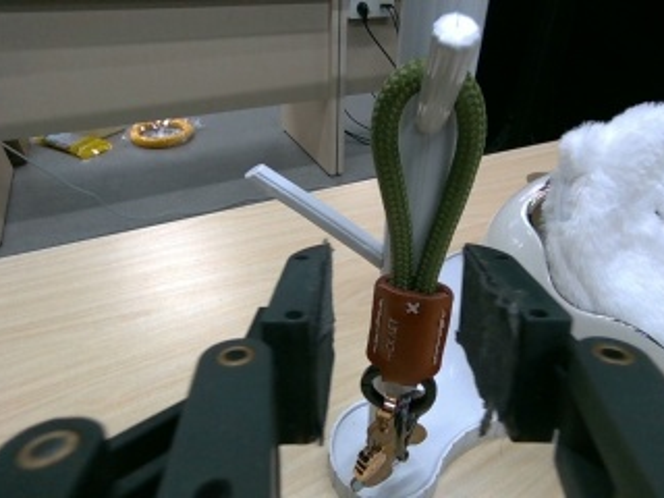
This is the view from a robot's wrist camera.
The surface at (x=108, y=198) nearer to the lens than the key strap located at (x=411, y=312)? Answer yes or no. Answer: No
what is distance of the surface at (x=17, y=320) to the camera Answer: Roughly 32.1 cm.
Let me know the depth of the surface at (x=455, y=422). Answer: Somewhere near 23.8 cm.
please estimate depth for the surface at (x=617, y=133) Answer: About 20.1 cm from the camera.
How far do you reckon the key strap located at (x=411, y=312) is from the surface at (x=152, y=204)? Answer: They're about 174.6 cm apart.
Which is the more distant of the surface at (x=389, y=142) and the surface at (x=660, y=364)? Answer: It's the surface at (x=660, y=364).
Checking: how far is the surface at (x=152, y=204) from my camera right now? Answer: 172.5 cm, roughly.
